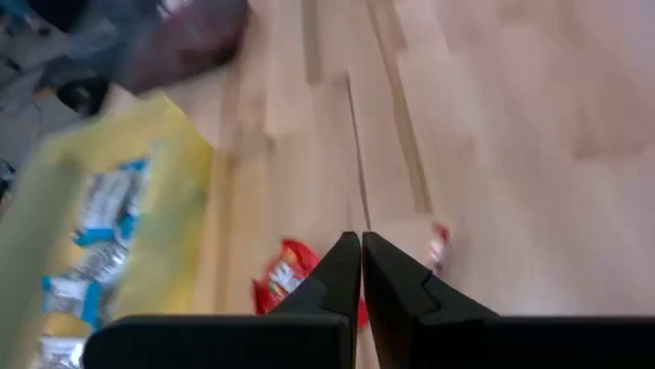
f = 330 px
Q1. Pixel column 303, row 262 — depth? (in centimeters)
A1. approximately 23.1 centimeters

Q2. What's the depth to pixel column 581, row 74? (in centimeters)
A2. approximately 22.0 centimeters

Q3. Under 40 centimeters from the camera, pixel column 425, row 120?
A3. yes

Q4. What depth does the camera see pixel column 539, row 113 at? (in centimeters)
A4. approximately 21.9 centimeters

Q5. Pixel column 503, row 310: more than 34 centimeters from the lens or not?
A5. no

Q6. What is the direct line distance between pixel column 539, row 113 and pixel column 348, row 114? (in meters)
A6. approximately 0.141 meters

